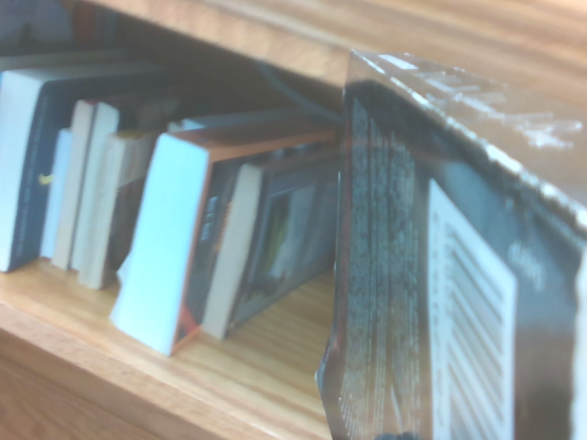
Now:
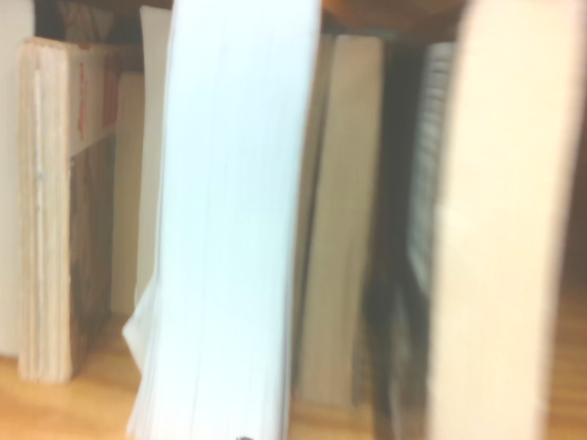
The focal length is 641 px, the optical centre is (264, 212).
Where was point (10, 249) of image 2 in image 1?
[86, 222]
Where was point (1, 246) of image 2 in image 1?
[82, 219]
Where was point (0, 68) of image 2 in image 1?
[98, 141]
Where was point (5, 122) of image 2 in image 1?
[95, 165]
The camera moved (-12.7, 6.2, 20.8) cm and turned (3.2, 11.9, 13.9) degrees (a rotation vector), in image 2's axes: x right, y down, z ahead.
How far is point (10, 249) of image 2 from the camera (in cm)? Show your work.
Match in image 1: (86, 222)
Lens distortion: small
Corrected for the turn = (86, 222) rotated by (-3.2, -11.9, -13.9) degrees = (-55, 323)
Disparity in y = 323 - 249 = 74 px
Pixels from centre = 323 - 212 = 111 px
Depth = (focal length * move down - pixels from centre * move ahead) / disparity = (641 * 6.2 - 111 * 20.8) / 74 = (3974.2 - 2308.8) / 74 = 1665.4 / 74 = 22.5 cm
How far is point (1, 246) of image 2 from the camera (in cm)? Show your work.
Match in image 1: (82, 219)
Lens distortion: small
Corrected for the turn = (82, 219) rotated by (-3.2, -11.9, -13.9) degrees = (-61, 321)
Disparity in y = 321 - 246 = 75 px
Pixels from centre = 321 - 212 = 109 px
Depth = (focal length * move down - pixels from centre * move ahead) / disparity = (641 * 6.2 - 109 * 20.8) / 75 = (3974.2 - 2267.2) / 75 = 1707 / 75 = 22.8 cm
